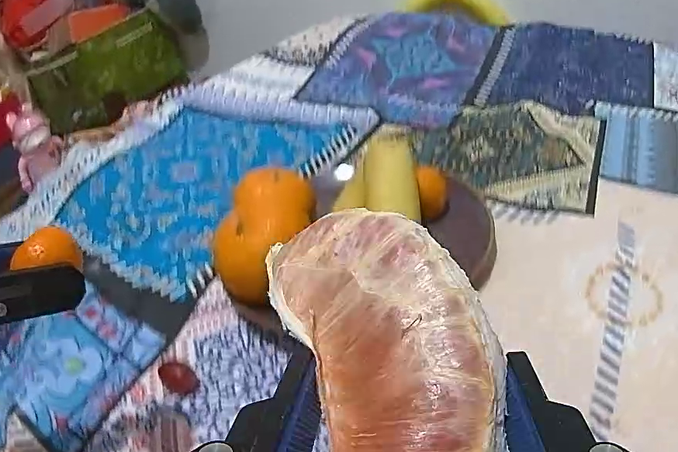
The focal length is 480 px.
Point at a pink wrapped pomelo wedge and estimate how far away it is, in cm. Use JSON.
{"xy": [405, 395], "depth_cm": 10.1}
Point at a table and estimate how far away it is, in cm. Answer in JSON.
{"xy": [638, 294], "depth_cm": 28.6}
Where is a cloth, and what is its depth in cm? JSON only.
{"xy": [226, 368], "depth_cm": 27.3}
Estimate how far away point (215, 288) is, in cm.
32.1
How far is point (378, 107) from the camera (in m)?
0.527
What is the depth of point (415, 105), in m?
0.536
